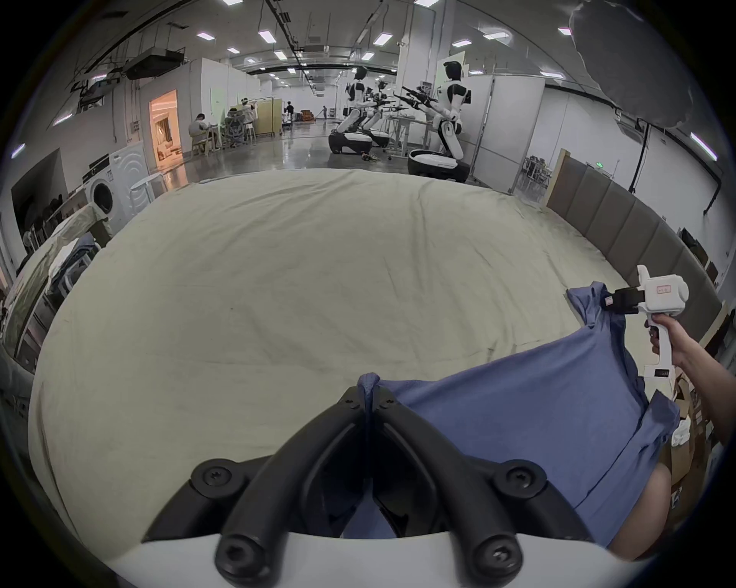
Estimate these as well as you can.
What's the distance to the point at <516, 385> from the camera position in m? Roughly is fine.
approximately 0.17 m
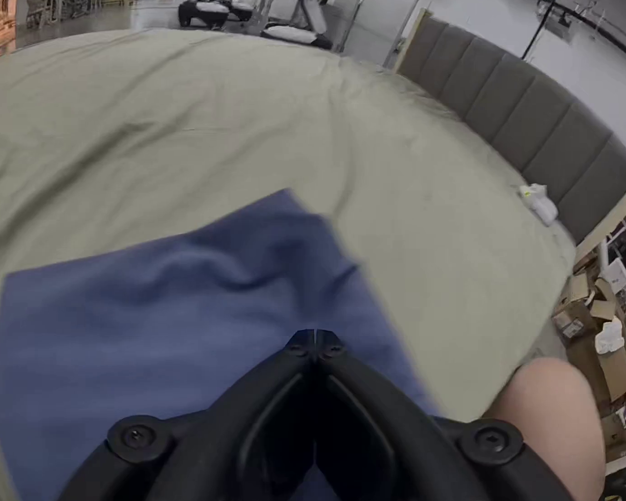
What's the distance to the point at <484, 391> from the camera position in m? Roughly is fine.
approximately 0.17 m
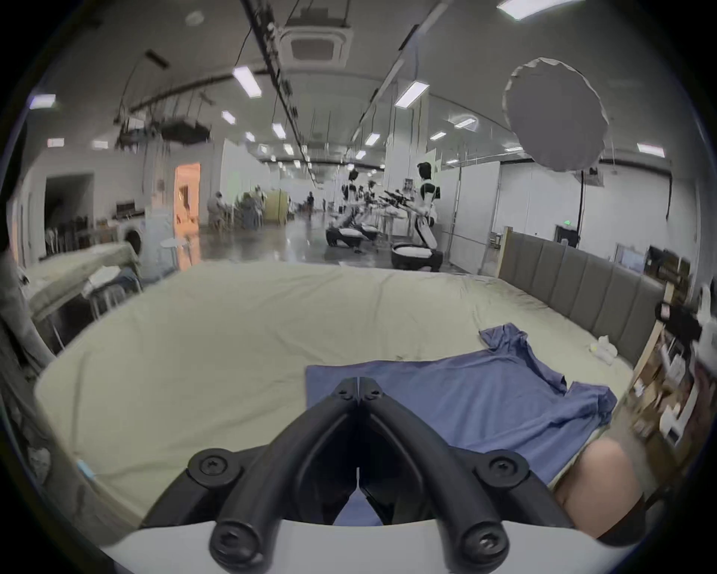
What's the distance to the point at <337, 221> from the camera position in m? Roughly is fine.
approximately 4.09 m
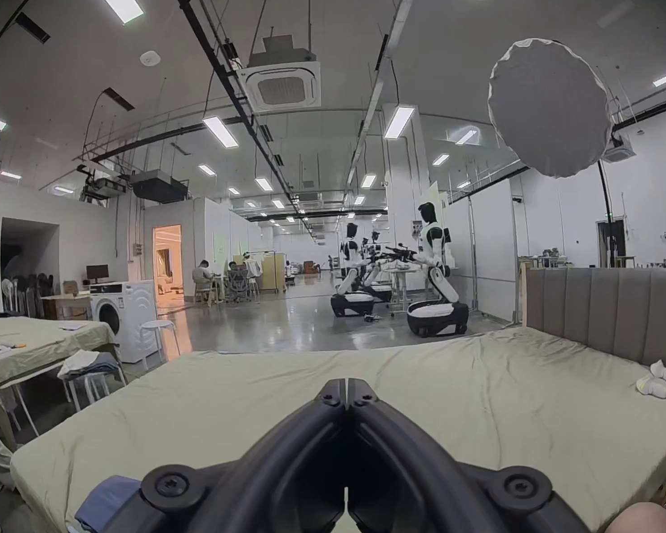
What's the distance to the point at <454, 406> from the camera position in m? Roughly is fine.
approximately 0.60 m
